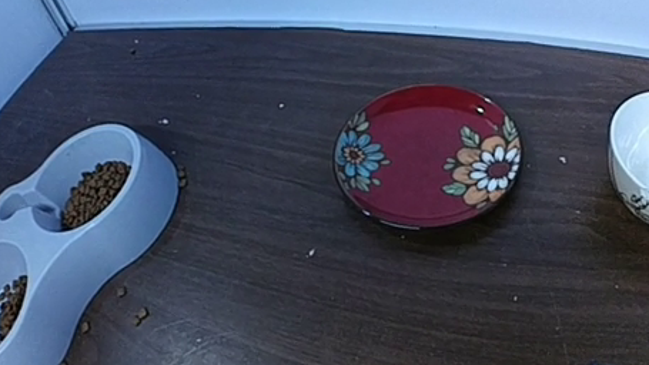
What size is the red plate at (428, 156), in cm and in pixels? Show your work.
Physical size: about 15.6 cm
Edge pixels: (334, 156), (521, 156)
Apparent size = 521 - 334 = 187 px
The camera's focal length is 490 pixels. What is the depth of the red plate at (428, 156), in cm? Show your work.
Distance from the camera = focal length * physical size / apparent size = 490 * 15.6 / 187 = 40.9 cm
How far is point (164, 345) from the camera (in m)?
0.333
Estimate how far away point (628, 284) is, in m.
0.313
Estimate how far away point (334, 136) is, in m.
0.455
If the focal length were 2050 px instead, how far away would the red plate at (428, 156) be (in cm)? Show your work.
Distance from the camera = focal length * physical size / apparent size = 2050 * 15.6 / 187 = 171.0 cm
